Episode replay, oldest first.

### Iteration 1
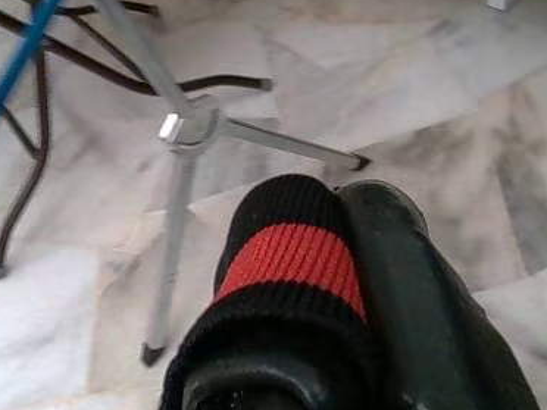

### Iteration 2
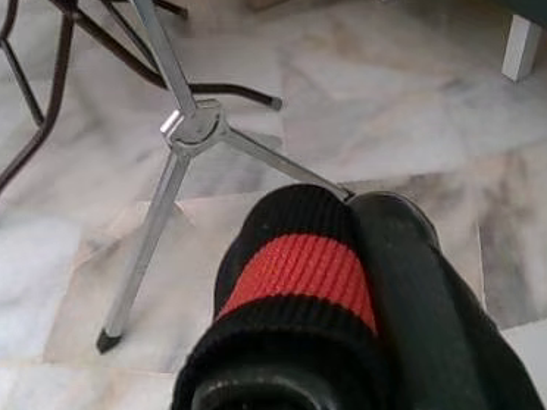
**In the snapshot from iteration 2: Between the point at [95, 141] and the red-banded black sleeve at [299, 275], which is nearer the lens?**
red-banded black sleeve at [299, 275]

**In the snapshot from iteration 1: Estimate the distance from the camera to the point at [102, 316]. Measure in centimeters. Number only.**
90.9

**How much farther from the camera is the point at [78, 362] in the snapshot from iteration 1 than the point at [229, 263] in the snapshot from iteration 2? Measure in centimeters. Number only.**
79.7

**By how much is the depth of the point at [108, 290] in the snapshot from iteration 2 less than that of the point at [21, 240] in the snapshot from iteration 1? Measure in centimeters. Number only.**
14.9

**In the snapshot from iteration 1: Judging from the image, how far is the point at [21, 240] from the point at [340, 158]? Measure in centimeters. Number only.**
59.1

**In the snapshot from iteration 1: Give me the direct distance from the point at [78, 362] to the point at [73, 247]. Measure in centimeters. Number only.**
21.3

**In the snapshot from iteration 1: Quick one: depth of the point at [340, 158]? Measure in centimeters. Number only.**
91.5

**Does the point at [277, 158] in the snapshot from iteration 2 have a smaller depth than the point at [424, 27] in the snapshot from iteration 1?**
yes

